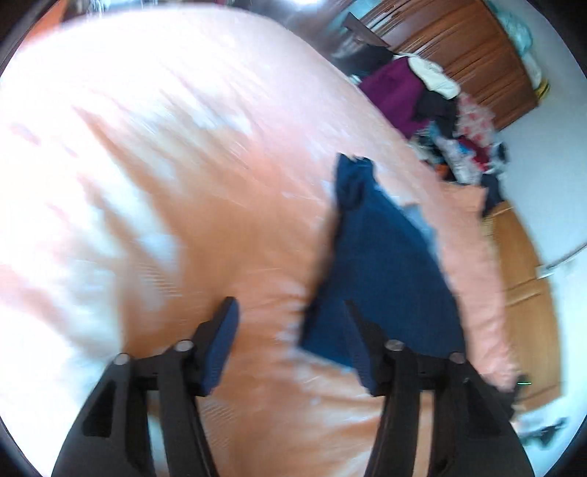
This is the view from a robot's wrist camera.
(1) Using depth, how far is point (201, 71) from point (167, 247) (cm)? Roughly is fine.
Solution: About 22cm.
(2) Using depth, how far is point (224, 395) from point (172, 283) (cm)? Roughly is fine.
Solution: About 6cm.
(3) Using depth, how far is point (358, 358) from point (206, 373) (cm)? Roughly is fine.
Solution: About 6cm.
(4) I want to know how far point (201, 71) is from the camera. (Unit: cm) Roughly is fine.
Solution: About 19cm from the camera.
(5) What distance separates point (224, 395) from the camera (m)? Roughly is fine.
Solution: 0.09m.
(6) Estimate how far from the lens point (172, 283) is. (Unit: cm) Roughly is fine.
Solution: I'd estimate 10cm.
